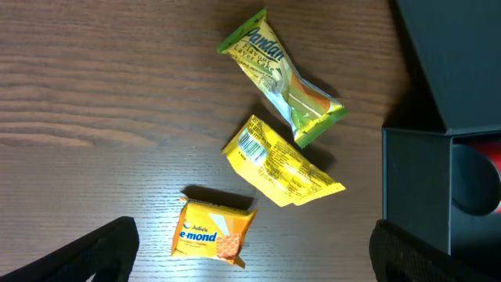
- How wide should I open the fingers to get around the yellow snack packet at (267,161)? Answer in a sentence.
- The real-world width of the yellow snack packet at (267,161) is close to 49 mm.
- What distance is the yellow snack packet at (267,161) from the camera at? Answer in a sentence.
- The z-distance from the camera to the yellow snack packet at (267,161) is 224 mm.
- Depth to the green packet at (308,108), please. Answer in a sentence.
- In this image, the depth of the green packet at (308,108) is roughly 218 mm.
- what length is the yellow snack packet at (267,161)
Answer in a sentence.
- The true length of the yellow snack packet at (267,161), not its pixel size, is 94 mm.
